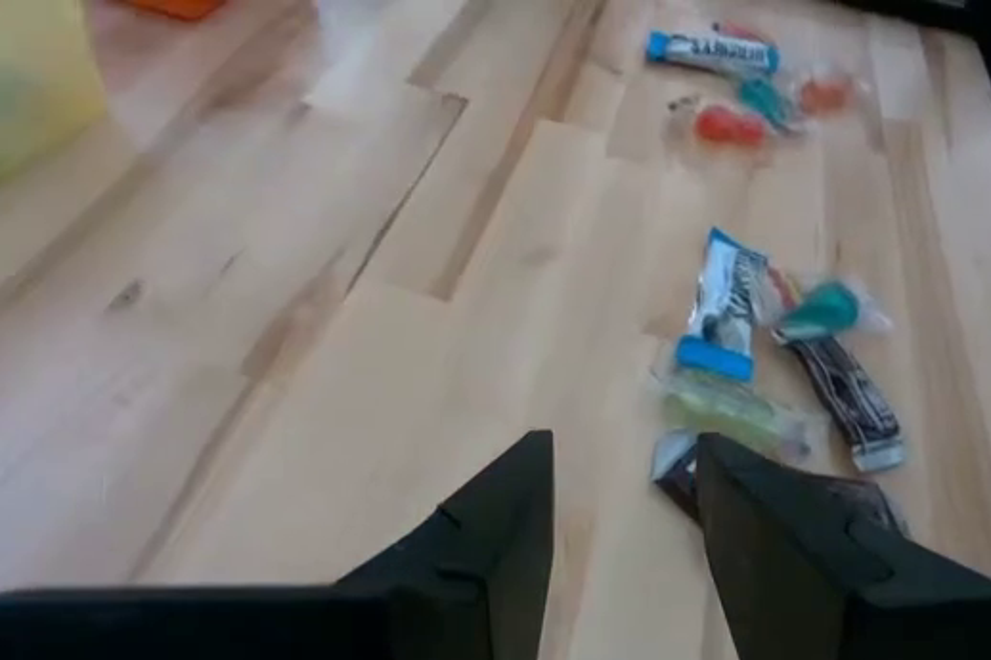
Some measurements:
Input: How far should the hand move laterally to line up with the yellow tub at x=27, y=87?
Output: left 260 millimetres
Input: How much should the hand move up or down, in its own frame, to line up with the yellow tub?
Output: up 73 millimetres
Input: How far forward along the gripper's pointing direction does the yellow tub sit relative to the gripper's fingertips?
Output: approximately 208 millimetres
